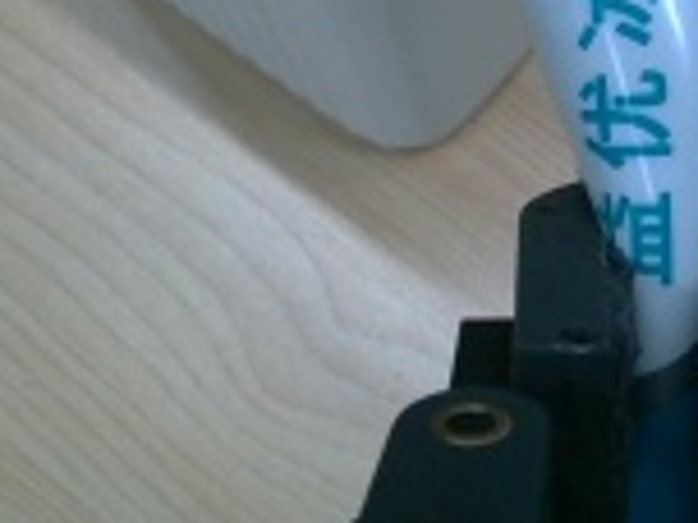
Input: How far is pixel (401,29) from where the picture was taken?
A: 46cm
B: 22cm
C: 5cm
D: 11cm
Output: B
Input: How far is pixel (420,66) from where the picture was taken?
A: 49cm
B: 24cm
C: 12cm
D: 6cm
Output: B
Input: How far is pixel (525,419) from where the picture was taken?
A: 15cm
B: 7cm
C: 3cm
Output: B
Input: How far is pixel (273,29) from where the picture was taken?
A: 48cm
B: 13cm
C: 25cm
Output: C
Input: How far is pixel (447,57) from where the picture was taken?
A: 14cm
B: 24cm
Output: B
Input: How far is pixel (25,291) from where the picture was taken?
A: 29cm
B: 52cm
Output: A
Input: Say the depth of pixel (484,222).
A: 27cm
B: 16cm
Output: A
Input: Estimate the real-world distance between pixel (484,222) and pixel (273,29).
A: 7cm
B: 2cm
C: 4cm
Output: A
